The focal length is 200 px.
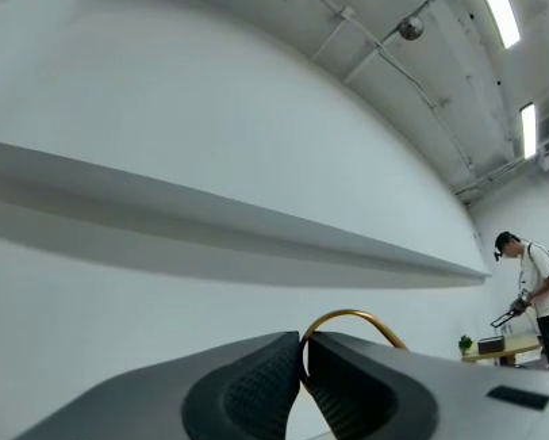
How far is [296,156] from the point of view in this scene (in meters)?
0.68

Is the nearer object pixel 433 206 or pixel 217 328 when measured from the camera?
pixel 217 328

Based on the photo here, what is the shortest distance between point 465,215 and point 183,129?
4.36 m

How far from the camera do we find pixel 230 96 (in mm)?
642

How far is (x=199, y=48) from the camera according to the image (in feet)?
2.31

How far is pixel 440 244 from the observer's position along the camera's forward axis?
1.16 meters

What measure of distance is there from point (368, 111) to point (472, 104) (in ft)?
5.82

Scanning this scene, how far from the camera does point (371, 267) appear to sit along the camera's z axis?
878 mm

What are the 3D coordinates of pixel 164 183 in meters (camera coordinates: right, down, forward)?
(-0.230, -0.076, 0.403)

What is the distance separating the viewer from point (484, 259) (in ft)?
8.76

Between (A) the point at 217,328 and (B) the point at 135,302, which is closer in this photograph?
(B) the point at 135,302

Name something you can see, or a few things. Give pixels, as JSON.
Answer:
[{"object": "hanger", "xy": [350, 313]}]

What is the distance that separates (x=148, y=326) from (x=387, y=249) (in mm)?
896

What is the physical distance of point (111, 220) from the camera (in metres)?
0.44

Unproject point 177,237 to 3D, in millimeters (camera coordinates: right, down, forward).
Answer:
(-252, 44, 511)

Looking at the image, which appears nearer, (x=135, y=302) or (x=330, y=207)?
(x=135, y=302)

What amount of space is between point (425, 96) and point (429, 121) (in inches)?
19.13

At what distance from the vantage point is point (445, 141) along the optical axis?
6.851ft
